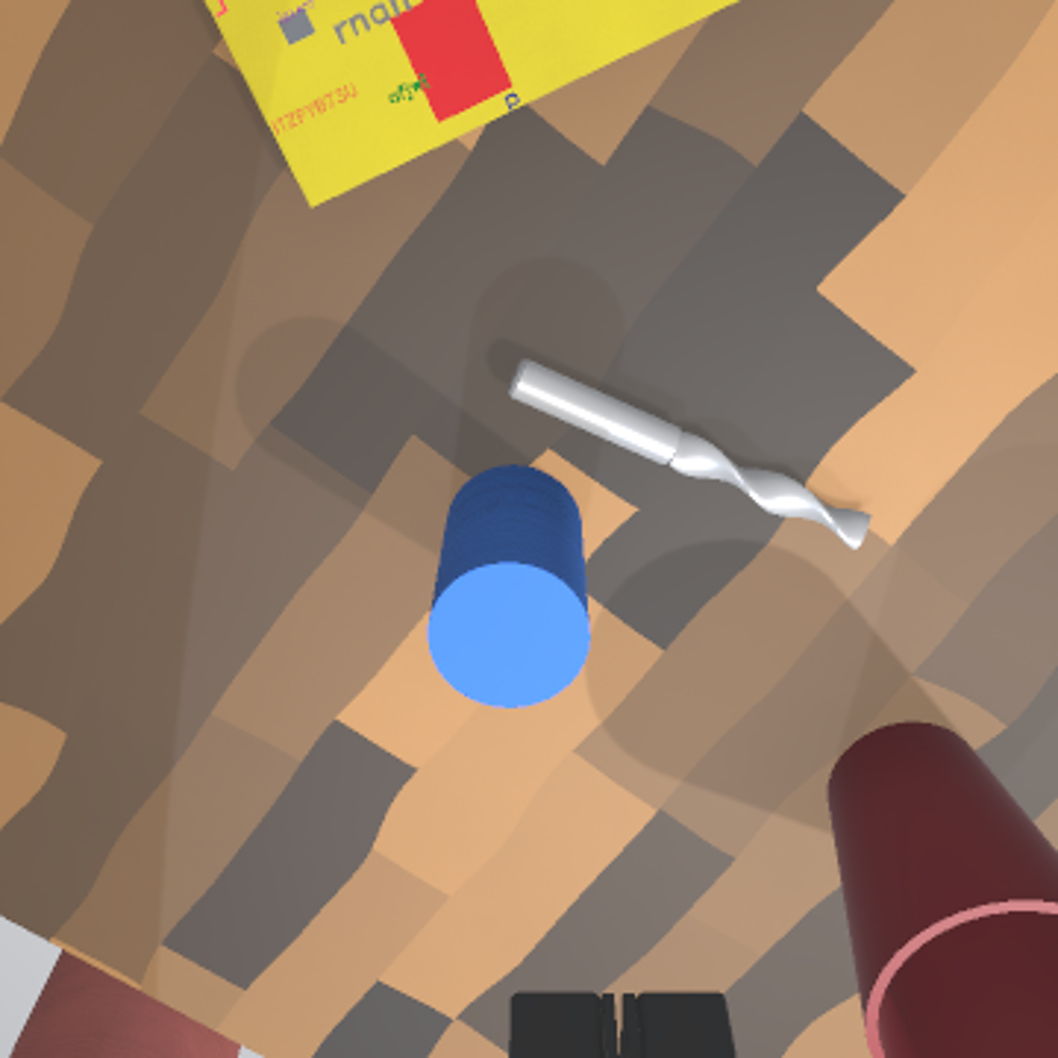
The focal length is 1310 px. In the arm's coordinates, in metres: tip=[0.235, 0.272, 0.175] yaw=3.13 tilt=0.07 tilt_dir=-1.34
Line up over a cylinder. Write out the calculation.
Cylinder: pixel (509, 589)
Spot straight below the gripper: (569, 394)
Gap right in the picture ≈ -0.016 m
Gap up in the picture ≈ -0.030 m
Picture right, in the arm's axes = (cos(yaw), sin(yaw)) = (cos(3.13), sin(3.13)) = (-1.000, 0.012)
Picture up, in the arm's axes = (-sin(yaw), cos(yaw)) = (-0.012, -1.000)
Move = gap right × picture right + gap up × picture up = -0.016 × (-1.000, 0.012) + (-0.030) × (-0.012, -1.000) = (0.016, 0.030) m
New position = tip + move = (0.235, 0.272) + (0.016, 0.030) = (0.251, 0.302) m
Distance to move = √(0.016² + 0.030²) = 0.034 m
Lined up before the move (within 0.02 m)? 0.034 ≥ 0.02, so no
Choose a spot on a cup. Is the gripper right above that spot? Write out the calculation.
Cup: pixel (959, 865)
Spot straight below the gripper: (569, 394)
Gap right in the picture ≈ 0.095 m
Gap up in the picture ≈ -0.100 m
Picture right, in the arm's axes = (cos(yaw), sin(yaw)) = (cos(3.13), sin(3.13)) = (-1.000, 0.012)
Picture up, in the arm's axes = (-sin(yaw), cos(yaw)) = (-0.012, -1.000)
Move = gap right × picture right + gap up × picture up = 0.095 × (-1.000, 0.012) + (-0.100) × (-0.012, -1.000) = (-0.094, 0.101) m
New position = tip + move = (0.235, 0.272) + (-0.094, 0.101) = (0.141, 0.373) m
Distance to move = √((-0.094)² + 0.101²) = 0.138 m
Lined up (within 0.02 m)? 0.138 ≥ 0.02, so no
